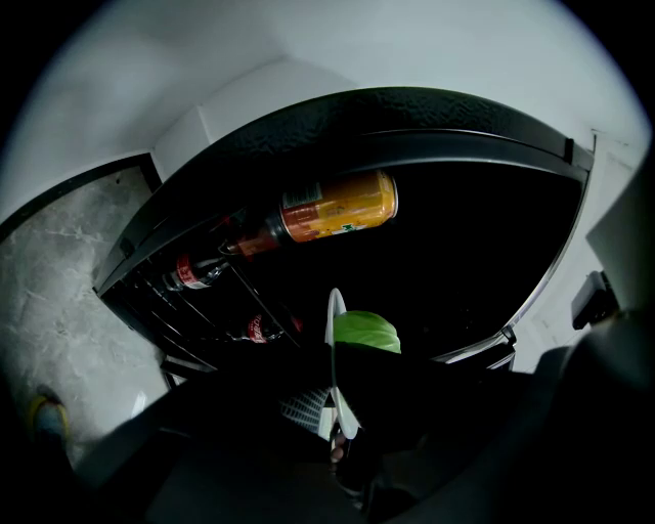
Q: Where in the image do you see an orange bottle, and how far from the camera (in cm)? Answer in JSON.
A: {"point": [333, 208], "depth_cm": 12}
Q: Depth of the spot at pixel (x=321, y=204) from the viewer in cm? Round it. Answer in JSON.
A: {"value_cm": 12}
Q: Compute the depth of the spot at pixel (x=305, y=199) in camera coordinates. Use cm. Round it. Answer in JSON.
A: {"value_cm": 12}
